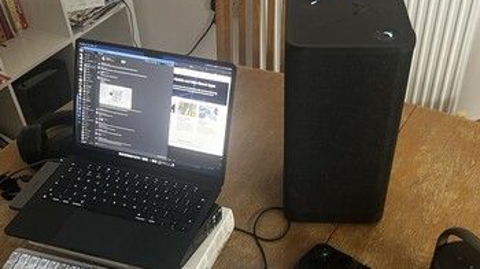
From this vantage point, how far off is the laptop keyboard at (129, 195)?
Roughly 1.37m

Measure how far the white box under laptop at (191, 265) and the laptop keyboard at (129, 195) are from each other.
Roughly 0.18m

real length of the laptop keyboard at (129, 195)?
Roughly 0.25m

